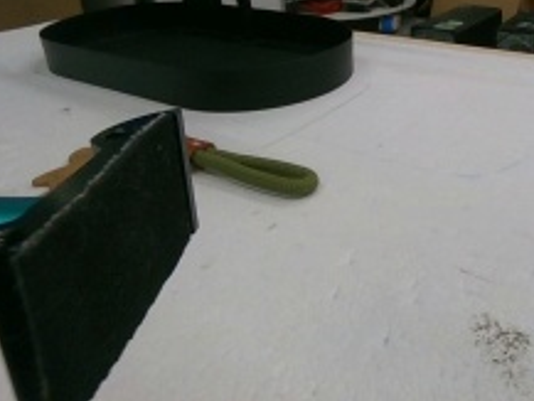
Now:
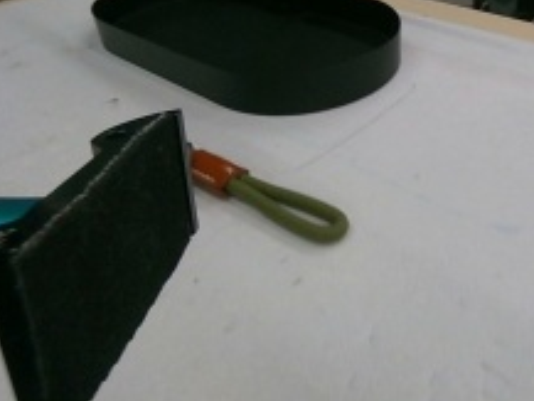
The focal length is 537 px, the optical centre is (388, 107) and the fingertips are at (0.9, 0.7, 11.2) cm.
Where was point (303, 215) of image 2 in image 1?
[273, 175]
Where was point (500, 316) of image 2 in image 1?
[472, 236]
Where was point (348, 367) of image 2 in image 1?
[331, 284]
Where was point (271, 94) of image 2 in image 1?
[234, 93]
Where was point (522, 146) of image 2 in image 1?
[476, 120]
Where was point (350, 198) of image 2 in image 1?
[317, 164]
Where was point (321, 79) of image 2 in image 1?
[281, 77]
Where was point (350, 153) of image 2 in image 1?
[313, 134]
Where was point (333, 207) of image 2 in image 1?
[302, 167]
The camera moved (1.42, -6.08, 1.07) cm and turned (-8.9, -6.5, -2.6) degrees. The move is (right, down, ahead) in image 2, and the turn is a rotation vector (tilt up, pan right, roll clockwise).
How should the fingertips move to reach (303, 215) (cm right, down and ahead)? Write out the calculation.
Match in image 1: (273, 175)
Lens distortion: small
Without the rotation = (273, 175) rotated by (8.9, 6.5, 2.6) degrees = (335, 87)
Shift in y = 87 − 215 = -128 px
Pixels from centre = 87 − 107 = -20 px
Depth = (focal length × move down − pixels from centre × move ahead) / shift = (537 × (-6.08) − (-20) × 1.07) / (-128) = (-3264.96 − (-21.4)) / (-128) = -3243.56 / (-128) = 25.3 cm
Right of the camera = (x − centre x) × depth / focal length = (303 − 388) × 25.3 / 537 = -4.0 cm
Down from the camera = (y − centre y) × depth / focal length = (215 − 107) × 25.3 / 537 = 5.1 cm
From the fingertips = (right, down, depth) − fingertips = (-4.0, 5.1, 25.3) − (0.9, 0.7, 11.2) = (-4.9, 4.4, 14.1) cm
Is that point where the fingertips would close? no
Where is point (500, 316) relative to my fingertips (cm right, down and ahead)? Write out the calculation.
Match in image 1: (472, 236)
Lens distortion: small
Without the rotation = (472, 236) rotated by (8.9, 6.5, 2.6) degrees = (529, 157)
Shift in y = 157 − 316 = -159 px
Pixels from centre = 157 − 107 = 50 px
Depth = (focal length × move down − pixels from centre × move ahead) / shift = (537 × (-6.08) − 50 × 1.07) / (-159) = (-3264.96 − 53.5) / (-159) = -3318.46 / (-159) = 20.9 cm
Right of the camera = (x − centre x) × depth / focal length = (500 − 388) × 20.9 / 537 = 4.4 cm
Down from the camera = (y − centre y) × depth / focal length = (316 − 107) × 20.9 / 537 = 8.1 cm
From the fingertips = (right, down, depth) − fingertips = (4.4, 8.1, 20.9) − (0.9, 0.7, 11.2) = (3.5, 7.4, 9.7) cm
Is that point where the fingertips would close? no
